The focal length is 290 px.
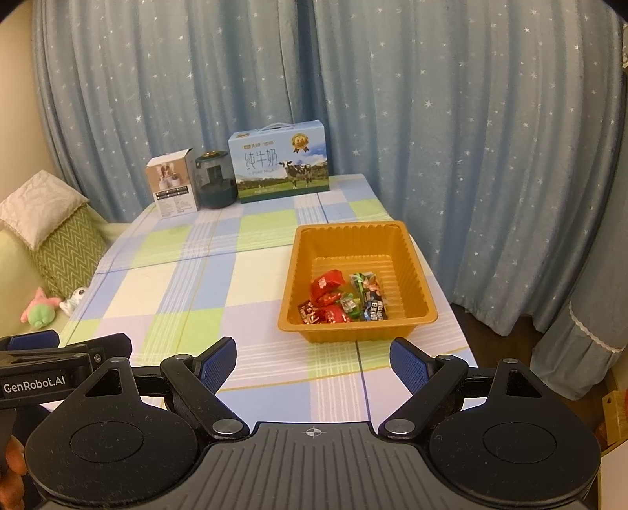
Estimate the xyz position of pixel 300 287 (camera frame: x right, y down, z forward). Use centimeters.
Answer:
(-1.9, 2.7, 48.8)

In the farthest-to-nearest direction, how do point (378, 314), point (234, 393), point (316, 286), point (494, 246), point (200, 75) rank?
point (494, 246)
point (200, 75)
point (316, 286)
point (378, 314)
point (234, 393)

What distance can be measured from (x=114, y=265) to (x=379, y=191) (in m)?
0.921

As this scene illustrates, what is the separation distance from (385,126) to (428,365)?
3.234 feet

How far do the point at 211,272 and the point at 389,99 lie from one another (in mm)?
774

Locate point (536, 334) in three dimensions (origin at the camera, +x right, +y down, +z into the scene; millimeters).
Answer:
(1185, 335, 1204)

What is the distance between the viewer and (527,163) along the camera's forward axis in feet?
2.702

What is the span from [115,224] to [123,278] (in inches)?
37.84

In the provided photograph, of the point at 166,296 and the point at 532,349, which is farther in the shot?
the point at 532,349

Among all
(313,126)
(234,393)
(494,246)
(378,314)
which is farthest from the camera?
(494,246)

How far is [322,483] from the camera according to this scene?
41 mm

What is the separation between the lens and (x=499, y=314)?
120.5cm

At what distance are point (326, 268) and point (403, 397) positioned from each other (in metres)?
0.305

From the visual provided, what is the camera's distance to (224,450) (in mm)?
49

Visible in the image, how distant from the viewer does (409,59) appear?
2.417ft

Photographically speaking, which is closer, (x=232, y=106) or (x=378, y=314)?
(x=378, y=314)

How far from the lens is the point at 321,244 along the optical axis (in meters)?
0.600

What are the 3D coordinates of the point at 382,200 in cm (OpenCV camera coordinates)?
(26.4, -26.7, 107.4)

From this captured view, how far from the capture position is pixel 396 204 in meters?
1.078

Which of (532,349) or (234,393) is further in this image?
(532,349)

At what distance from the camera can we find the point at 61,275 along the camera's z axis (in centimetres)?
104.1

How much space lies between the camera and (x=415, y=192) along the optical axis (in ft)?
3.366

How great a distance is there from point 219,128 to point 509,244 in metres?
1.260
